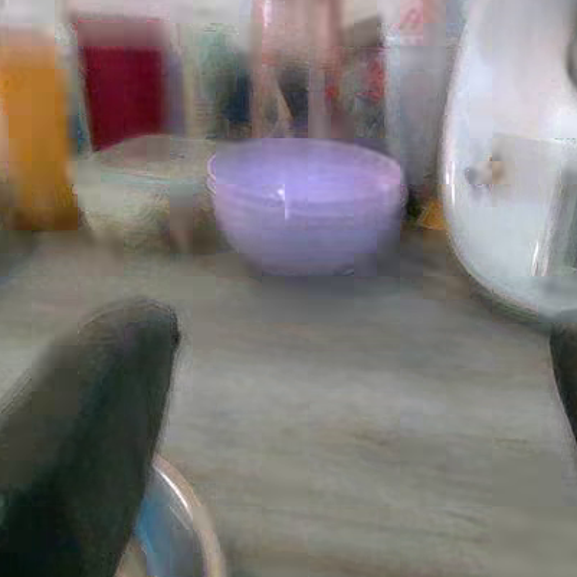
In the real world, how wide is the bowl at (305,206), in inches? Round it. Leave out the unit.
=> 5
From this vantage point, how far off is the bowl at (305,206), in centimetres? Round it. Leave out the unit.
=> 35
